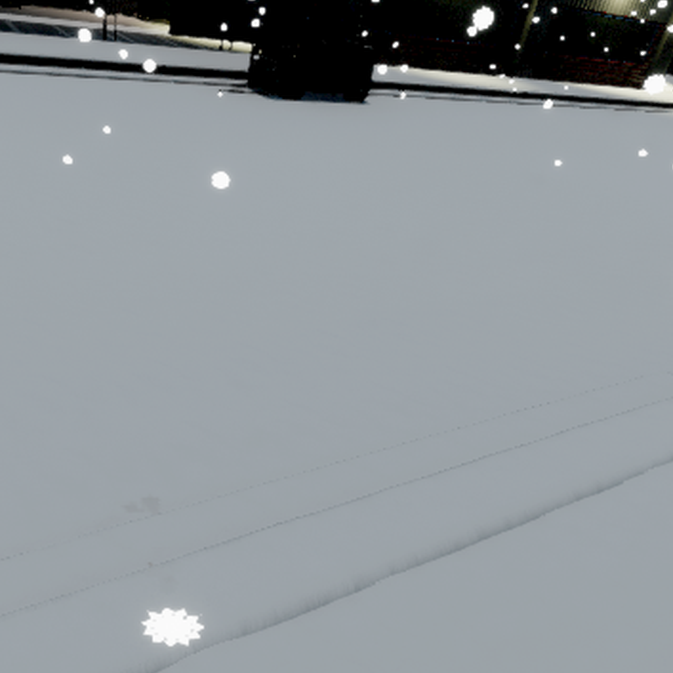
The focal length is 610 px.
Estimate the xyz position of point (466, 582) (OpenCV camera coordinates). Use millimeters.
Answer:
(483, 944, 2523)

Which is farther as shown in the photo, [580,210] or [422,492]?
[580,210]

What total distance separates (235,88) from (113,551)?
1178 cm

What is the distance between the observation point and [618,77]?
2552 centimetres

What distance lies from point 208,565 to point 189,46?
17061mm

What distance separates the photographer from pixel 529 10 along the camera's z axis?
69.1 feet

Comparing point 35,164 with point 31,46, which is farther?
point 31,46

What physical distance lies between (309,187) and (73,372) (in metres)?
4.63

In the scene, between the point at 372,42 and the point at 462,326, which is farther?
the point at 372,42

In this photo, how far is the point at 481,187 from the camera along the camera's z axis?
889 cm

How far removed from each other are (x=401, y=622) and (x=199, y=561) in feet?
2.49

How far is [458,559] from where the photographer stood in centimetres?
261

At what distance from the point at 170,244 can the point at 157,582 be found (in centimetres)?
359

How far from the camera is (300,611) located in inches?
87.7

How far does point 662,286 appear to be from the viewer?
6694mm

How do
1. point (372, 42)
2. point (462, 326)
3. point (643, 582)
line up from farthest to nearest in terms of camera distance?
1. point (372, 42)
2. point (462, 326)
3. point (643, 582)

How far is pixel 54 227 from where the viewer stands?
5.06m

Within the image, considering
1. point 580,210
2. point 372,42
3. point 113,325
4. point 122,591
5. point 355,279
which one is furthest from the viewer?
point 372,42

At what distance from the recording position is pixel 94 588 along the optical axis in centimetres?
208

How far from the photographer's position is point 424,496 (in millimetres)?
2841

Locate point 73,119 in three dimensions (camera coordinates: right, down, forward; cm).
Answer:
(-380, -314, 819)

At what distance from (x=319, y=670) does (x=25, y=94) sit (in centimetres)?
978

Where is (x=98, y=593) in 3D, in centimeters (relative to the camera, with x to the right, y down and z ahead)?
(-82, 87, 206)
